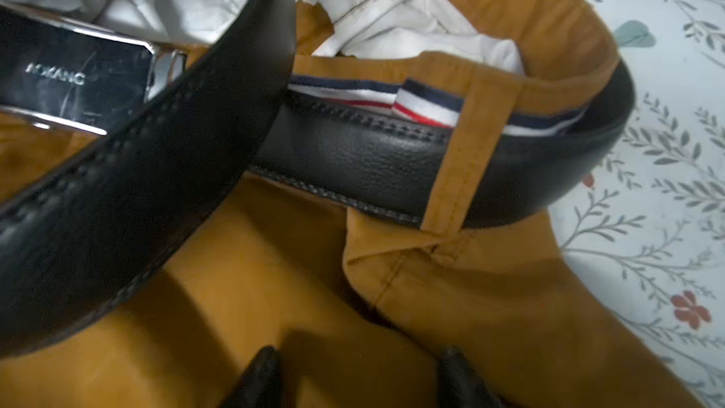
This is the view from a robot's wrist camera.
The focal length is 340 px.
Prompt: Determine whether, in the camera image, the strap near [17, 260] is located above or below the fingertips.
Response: above

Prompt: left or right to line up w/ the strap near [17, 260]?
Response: left

